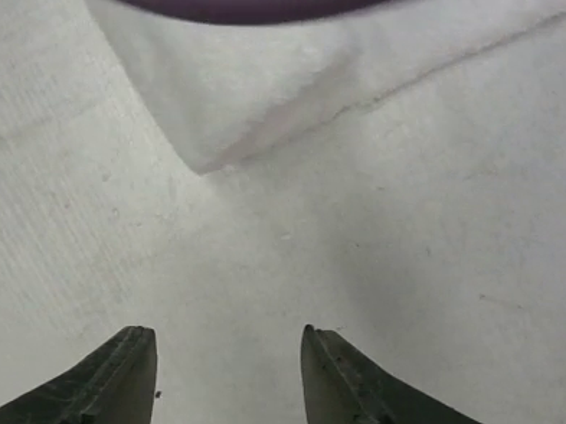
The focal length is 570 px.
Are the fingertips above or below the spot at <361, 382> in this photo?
The fingertips appear above the spot at <361, 382> in the photo.
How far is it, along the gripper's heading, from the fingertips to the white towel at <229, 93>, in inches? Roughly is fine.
Around 4 in forward.
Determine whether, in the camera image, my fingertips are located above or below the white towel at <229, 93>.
The fingertips appear below the white towel at <229, 93> in the camera image.
